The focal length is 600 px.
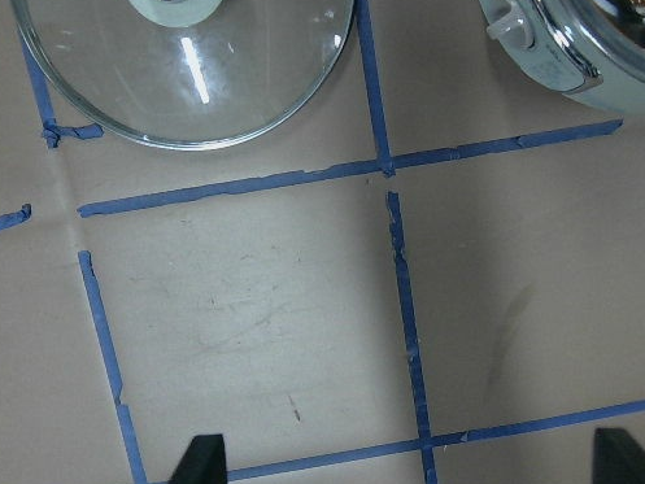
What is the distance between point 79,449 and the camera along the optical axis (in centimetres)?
51.1

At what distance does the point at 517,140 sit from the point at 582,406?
23.4 centimetres

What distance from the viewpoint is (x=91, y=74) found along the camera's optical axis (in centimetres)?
44.4

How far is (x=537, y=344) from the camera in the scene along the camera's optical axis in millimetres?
488

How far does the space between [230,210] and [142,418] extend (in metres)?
0.189

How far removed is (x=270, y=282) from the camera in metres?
0.478

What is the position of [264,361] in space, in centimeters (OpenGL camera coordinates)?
(-4.7, -9.7, -49.3)

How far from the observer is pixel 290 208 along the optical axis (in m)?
0.464

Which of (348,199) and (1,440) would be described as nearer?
(348,199)

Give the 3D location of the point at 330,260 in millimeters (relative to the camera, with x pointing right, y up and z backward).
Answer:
(6, -14, -473)

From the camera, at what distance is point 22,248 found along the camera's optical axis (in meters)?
0.473

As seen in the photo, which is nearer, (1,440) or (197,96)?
(197,96)

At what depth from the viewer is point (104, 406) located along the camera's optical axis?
19.78 inches

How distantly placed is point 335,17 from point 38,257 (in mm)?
289

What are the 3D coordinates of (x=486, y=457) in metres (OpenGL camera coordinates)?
(0.141, -0.185, -0.512)

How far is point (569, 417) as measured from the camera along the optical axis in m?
0.503

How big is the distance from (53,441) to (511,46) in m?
0.463

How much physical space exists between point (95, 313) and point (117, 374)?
53mm

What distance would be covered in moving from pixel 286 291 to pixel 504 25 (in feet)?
0.841

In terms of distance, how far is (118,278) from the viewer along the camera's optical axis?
478mm
